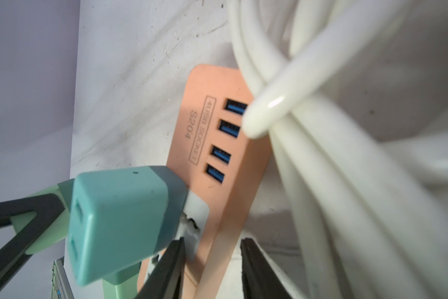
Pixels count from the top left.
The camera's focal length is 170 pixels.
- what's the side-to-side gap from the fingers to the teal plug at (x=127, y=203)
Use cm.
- Left: 3.4cm
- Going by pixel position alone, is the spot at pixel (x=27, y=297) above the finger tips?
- No
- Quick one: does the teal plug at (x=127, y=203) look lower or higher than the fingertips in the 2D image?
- Higher
